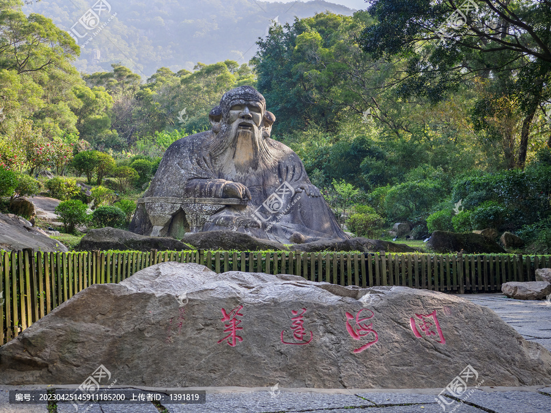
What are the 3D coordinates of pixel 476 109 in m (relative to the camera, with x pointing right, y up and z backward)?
(5.10, 2.48, -11.71)

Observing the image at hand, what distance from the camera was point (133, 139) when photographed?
39719mm

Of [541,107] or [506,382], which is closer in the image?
[506,382]

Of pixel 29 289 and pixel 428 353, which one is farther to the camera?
pixel 29 289

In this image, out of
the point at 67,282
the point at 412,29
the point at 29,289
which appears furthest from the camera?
the point at 412,29

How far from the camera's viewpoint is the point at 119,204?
513 inches

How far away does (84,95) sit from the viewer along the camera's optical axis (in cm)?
3550

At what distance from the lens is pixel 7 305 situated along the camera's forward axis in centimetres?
381

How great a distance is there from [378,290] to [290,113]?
82.7ft

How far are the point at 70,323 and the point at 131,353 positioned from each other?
0.46m

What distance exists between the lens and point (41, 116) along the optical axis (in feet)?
96.5

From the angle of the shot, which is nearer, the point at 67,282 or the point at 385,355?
the point at 385,355

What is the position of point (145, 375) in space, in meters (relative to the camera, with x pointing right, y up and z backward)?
(-0.79, -1.03, -2.80)

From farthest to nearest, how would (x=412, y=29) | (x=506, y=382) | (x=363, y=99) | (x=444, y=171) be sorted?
1. (x=363, y=99)
2. (x=444, y=171)
3. (x=412, y=29)
4. (x=506, y=382)

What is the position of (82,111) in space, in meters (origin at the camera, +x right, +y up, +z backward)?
(-14.91, 7.40, -35.66)

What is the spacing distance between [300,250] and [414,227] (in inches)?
440

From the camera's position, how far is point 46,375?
111 inches

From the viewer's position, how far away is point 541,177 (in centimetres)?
1198

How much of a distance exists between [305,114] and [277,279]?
81.0 feet

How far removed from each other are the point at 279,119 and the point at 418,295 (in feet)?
82.8

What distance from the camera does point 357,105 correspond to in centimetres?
2511

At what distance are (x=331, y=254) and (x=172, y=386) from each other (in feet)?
15.7

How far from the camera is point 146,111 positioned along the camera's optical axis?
136 feet
